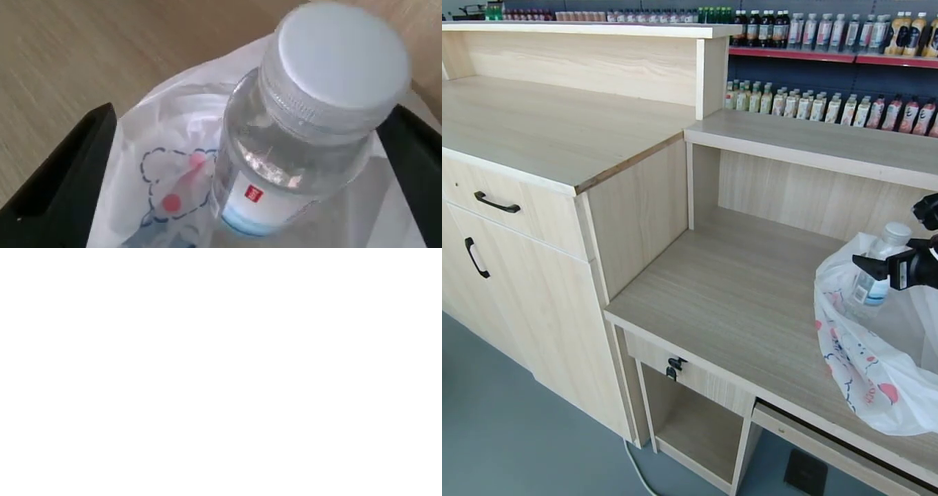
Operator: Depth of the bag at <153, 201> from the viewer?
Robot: 22.0 cm
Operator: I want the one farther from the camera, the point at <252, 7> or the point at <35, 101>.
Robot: The point at <252, 7>
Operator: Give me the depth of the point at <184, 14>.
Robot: 33.9 cm
